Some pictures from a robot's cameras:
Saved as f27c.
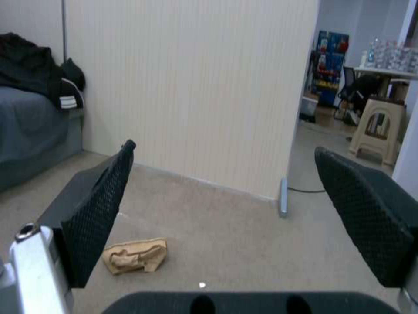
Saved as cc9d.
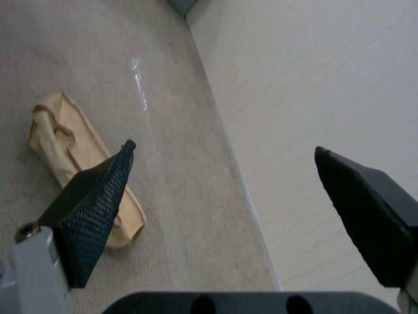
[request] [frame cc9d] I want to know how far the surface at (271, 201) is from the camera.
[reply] Maybe 0.731 meters.
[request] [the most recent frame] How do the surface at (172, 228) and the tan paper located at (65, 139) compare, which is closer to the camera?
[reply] The tan paper located at (65, 139), it seems.
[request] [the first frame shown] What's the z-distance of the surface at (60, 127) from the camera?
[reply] The camera is 1.058 meters from the surface at (60, 127).
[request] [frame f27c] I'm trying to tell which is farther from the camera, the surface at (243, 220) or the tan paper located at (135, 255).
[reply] That would be the surface at (243, 220).
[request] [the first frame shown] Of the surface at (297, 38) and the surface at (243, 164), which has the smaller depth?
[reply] the surface at (297, 38)
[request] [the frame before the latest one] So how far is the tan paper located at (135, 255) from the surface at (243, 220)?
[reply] Somewhere around 0.499 meters.
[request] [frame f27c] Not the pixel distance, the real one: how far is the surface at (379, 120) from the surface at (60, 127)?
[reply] 2.799 meters or so.
